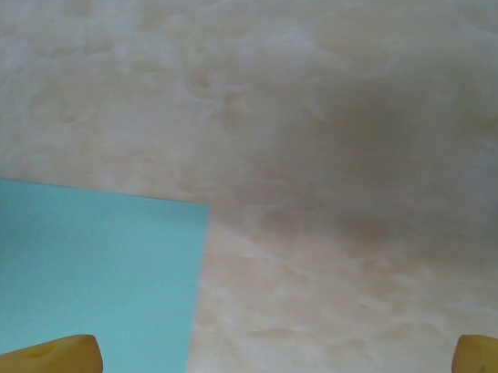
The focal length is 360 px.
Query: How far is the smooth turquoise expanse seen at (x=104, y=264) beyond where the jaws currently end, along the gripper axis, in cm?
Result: Approx. 10.5 cm.
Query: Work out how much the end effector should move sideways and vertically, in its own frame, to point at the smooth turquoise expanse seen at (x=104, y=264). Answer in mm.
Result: 98 mm to the left, 41 mm down.
